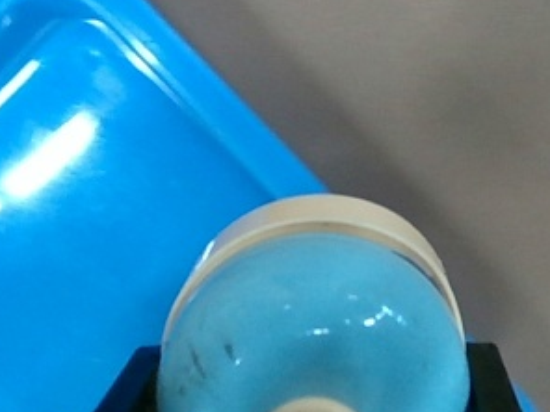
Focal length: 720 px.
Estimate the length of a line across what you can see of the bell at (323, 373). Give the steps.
Actual size ≈ 5.5 cm
Edges: (158, 373), (469, 373)
Apparent size = 469 - 158 = 311 px
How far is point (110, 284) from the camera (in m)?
0.268
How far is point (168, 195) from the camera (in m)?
0.260
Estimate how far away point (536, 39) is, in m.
0.252
